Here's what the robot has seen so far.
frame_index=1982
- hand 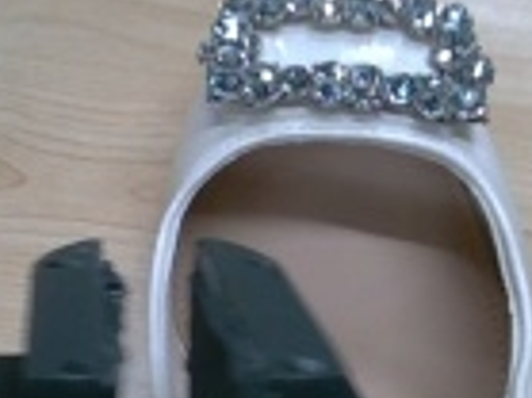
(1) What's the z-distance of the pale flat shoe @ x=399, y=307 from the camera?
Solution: about 0.198 m
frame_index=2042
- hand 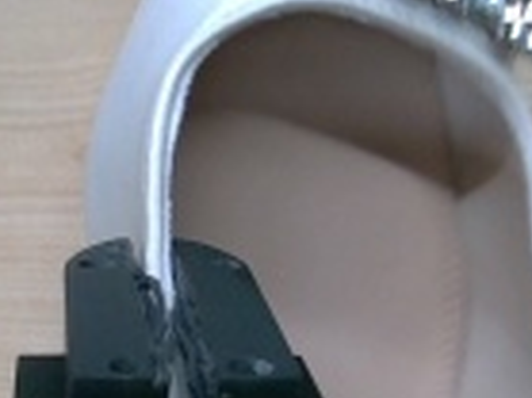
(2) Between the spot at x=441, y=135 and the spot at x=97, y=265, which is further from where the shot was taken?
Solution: the spot at x=441, y=135
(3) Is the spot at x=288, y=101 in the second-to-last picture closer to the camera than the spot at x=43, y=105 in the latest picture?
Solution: yes
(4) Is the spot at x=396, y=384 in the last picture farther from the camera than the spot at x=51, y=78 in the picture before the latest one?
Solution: no
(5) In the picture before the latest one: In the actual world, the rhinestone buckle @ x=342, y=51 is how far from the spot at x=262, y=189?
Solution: about 0.045 m
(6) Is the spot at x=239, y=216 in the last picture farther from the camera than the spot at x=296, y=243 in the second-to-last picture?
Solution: no
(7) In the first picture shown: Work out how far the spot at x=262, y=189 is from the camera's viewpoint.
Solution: about 0.211 m
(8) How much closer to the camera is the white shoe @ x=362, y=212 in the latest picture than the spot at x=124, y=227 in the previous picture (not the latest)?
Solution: 0.030 m
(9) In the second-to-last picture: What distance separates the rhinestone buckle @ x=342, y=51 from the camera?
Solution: about 0.179 m
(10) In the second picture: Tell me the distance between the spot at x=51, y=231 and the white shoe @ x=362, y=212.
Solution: about 0.069 m
